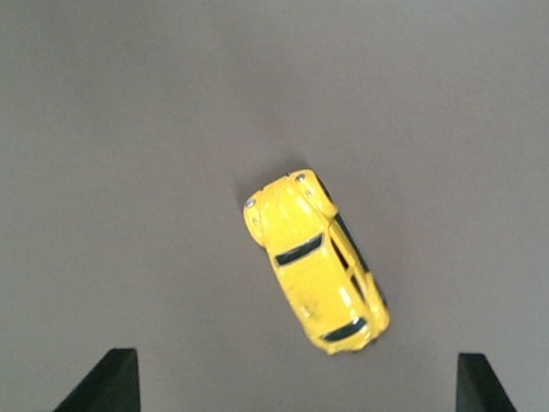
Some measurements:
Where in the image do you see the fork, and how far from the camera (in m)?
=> not found
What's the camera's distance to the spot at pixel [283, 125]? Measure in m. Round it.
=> 0.31 m
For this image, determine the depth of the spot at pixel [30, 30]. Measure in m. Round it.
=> 0.33 m
